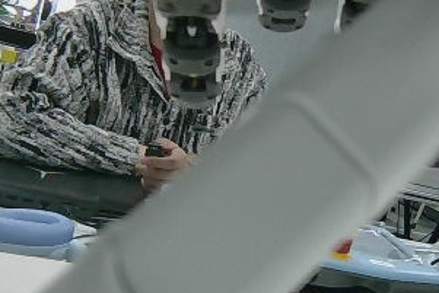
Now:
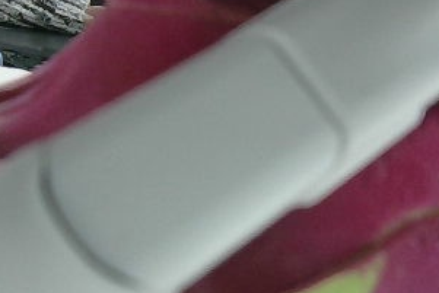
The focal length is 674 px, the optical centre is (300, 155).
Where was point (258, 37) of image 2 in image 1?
moved
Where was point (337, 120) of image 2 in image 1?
moved
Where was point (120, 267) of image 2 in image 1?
moved
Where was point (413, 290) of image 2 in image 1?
out of view
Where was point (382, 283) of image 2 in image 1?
out of view
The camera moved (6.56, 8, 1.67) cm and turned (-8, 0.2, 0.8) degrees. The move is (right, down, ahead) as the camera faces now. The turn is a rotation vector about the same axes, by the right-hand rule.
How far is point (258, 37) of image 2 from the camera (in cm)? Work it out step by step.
Match in image 1: it moved, so can't triangulate
Estimated depth ≈ 6.7 cm
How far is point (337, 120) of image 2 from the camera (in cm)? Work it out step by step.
Match in image 1: it moved, so can't triangulate
Estimated depth ≈ 6.6 cm
